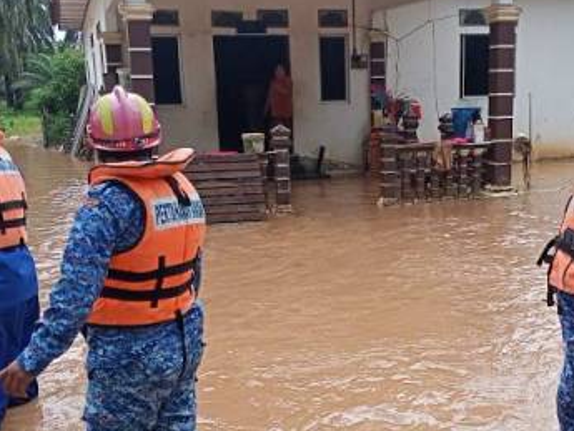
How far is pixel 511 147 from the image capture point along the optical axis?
12.0m

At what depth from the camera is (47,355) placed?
10.2 ft

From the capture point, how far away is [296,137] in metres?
15.3

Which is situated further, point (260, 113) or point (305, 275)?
point (260, 113)

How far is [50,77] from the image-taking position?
29.9m

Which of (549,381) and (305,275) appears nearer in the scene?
(549,381)

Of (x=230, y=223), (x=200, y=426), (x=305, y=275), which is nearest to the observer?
(x=200, y=426)

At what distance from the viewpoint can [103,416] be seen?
3249 millimetres

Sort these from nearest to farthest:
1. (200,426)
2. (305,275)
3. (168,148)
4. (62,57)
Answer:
(200,426) → (305,275) → (168,148) → (62,57)

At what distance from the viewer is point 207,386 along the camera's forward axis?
5.20 metres

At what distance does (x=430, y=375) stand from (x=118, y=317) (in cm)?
253

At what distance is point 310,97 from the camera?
1517cm

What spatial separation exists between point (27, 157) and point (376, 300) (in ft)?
61.8

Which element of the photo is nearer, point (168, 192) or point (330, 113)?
point (168, 192)

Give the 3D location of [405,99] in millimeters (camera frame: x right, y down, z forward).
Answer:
(1989, -1952, 14866)

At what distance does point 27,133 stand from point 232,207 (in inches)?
1041

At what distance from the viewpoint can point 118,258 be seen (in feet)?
10.4

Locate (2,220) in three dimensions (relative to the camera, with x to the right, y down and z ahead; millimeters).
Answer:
(-1447, 29, 4587)

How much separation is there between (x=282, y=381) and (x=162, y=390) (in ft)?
6.53

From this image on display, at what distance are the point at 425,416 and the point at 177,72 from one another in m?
10.7

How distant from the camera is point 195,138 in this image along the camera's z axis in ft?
48.3

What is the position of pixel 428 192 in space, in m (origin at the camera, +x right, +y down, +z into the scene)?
(1.92, -0.31, 11.88)

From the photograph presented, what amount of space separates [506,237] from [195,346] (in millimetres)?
6572
